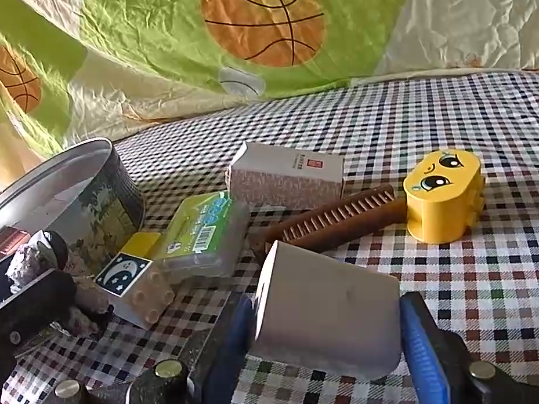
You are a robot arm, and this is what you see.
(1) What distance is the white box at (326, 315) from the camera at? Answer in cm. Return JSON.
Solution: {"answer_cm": 10.6}
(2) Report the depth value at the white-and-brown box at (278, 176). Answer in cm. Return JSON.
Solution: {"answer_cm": 22.9}
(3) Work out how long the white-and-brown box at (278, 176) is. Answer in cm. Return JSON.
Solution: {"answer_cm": 7.6}
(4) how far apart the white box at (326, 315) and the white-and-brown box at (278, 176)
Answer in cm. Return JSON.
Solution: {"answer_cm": 13.8}
